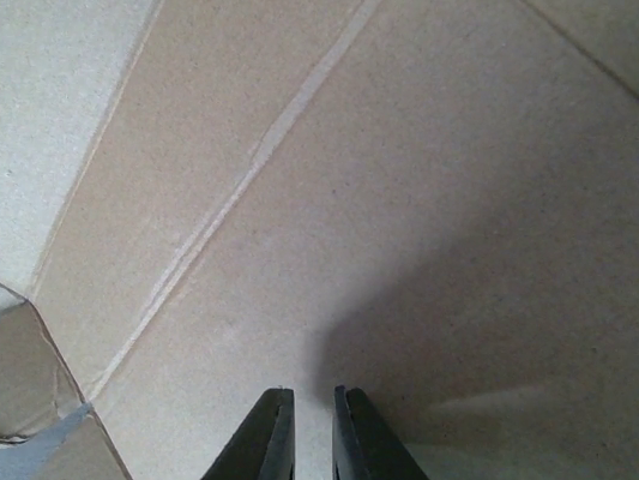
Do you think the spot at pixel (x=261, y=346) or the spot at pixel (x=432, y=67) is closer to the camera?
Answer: The spot at pixel (x=432, y=67).
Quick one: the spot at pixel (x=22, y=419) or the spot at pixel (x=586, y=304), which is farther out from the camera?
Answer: The spot at pixel (x=22, y=419).
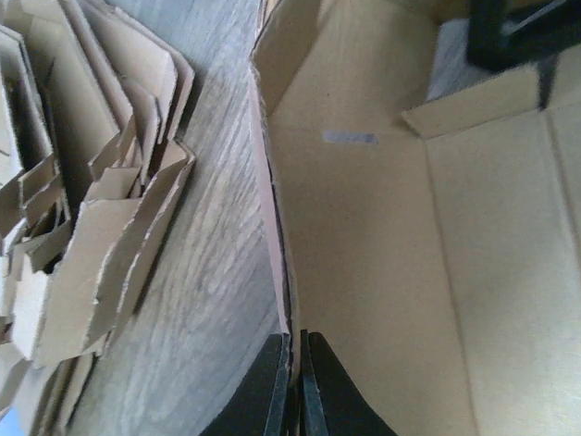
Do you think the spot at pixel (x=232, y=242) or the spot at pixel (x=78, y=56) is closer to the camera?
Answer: The spot at pixel (x=232, y=242).
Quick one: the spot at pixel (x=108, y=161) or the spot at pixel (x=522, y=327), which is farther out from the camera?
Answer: The spot at pixel (x=108, y=161).
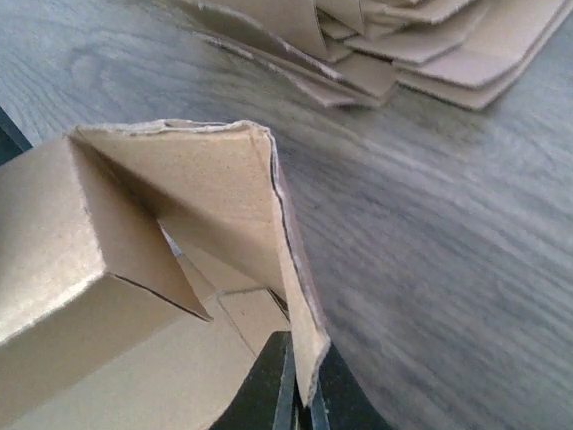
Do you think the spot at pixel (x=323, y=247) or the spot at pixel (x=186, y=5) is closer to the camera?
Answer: The spot at pixel (x=323, y=247).
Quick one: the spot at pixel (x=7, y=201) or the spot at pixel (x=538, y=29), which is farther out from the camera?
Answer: The spot at pixel (x=538, y=29).
